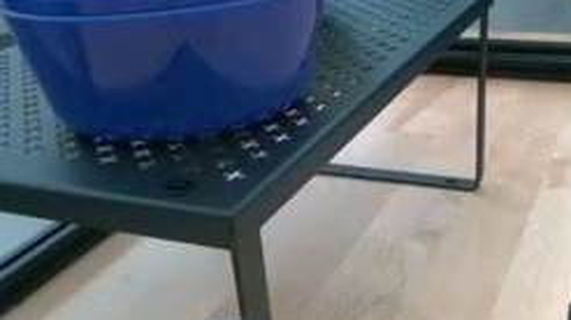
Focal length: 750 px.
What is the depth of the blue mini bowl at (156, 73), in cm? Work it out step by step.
True size ~ 9.5 cm
Opposite edges: (38, 80), (313, 50)
Apparent size = sqrt((313 - 38)**2 + (80 - 50)**2) = 277 px
Distance = focal length * true size / apparent size = 750 * 9.5 / 277 = 25.7 cm
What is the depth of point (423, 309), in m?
0.388
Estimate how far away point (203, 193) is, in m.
0.219
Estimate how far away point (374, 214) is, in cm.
48.6
